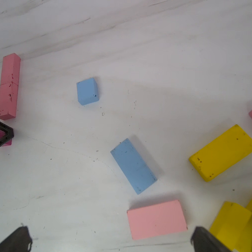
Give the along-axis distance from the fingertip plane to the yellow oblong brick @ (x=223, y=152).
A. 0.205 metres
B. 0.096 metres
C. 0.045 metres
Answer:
B
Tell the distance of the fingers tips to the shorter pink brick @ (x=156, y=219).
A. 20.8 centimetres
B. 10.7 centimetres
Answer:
B
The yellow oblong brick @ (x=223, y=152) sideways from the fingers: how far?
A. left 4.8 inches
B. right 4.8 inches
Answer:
B
